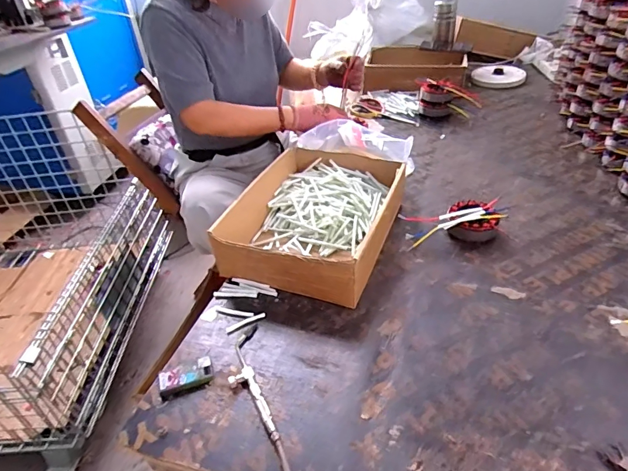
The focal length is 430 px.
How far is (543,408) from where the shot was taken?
48.7cm

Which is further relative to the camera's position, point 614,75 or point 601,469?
point 614,75

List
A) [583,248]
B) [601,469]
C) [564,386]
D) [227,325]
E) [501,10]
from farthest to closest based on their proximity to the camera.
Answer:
1. [501,10]
2. [583,248]
3. [227,325]
4. [564,386]
5. [601,469]

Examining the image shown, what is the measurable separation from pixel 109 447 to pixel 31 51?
4.507 ft

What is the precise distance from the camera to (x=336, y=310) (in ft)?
2.049

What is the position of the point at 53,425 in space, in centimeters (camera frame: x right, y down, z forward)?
(-58.2, 42.4, 95.5)

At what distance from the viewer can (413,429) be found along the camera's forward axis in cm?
47.7

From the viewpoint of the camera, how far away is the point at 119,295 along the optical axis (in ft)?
3.974

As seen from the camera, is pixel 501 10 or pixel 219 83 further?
pixel 501 10

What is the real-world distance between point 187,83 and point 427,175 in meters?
0.582

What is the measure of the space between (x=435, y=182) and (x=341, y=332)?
0.446 metres

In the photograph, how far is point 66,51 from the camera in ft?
5.641

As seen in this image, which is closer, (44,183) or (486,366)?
(486,366)

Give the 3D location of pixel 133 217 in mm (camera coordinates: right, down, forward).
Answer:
(-572, -57, 1354)

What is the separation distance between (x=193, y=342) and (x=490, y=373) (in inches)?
15.51

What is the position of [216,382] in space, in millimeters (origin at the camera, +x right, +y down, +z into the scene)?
(-124, 187, 543)

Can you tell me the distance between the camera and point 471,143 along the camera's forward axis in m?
1.035

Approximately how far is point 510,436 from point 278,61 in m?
1.031

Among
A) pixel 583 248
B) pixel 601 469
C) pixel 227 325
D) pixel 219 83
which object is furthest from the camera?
pixel 219 83

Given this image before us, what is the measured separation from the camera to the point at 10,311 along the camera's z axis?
136.7 cm

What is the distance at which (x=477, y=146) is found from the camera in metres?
1.015

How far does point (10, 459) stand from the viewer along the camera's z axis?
109.8cm

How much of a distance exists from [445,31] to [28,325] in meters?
1.595
